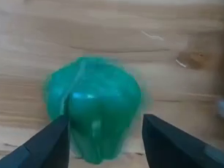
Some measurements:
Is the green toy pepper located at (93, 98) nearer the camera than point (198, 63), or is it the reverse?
green toy pepper located at (93, 98)
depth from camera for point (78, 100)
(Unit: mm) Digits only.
117
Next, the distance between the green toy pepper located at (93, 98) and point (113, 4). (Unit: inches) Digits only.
2.3
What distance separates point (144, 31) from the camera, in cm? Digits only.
14.4
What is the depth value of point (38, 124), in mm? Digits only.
144
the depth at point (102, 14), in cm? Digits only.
13.7
